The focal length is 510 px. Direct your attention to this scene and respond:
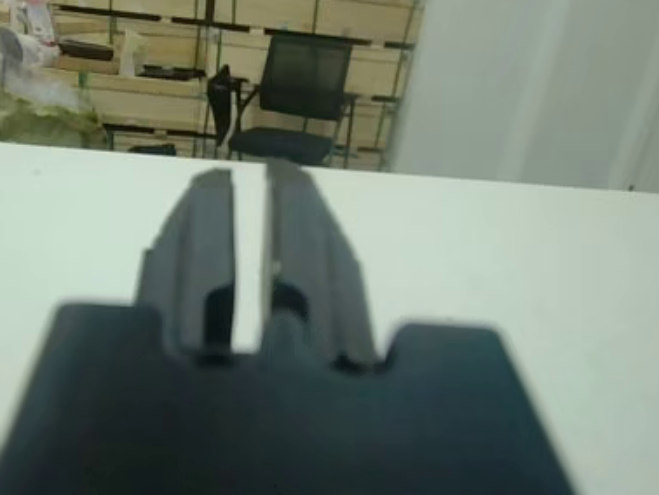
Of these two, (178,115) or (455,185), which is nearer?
(455,185)

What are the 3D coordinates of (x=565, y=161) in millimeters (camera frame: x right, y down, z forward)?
(1179, -443, 2817)

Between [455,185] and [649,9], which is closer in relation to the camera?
[455,185]

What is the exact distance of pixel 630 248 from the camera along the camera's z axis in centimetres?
55.7

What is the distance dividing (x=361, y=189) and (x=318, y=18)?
2277mm

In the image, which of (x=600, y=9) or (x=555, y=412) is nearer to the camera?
(x=555, y=412)

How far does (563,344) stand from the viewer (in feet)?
1.147

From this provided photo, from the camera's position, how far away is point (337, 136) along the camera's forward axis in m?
2.697

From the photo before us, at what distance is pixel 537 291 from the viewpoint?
0.418 metres

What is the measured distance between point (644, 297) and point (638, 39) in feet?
8.919

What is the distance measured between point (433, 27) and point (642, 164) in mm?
1251

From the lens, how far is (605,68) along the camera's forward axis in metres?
2.678

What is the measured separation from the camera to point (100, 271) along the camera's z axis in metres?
0.324

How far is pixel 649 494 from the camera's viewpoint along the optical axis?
23.8 cm

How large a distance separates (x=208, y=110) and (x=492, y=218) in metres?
2.271

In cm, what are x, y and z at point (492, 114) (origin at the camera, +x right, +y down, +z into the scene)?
(80.2, -67.0, 270.5)

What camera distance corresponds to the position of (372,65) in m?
2.705

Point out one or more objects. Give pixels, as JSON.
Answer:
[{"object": "black mesh office chair", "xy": [295, 100]}]
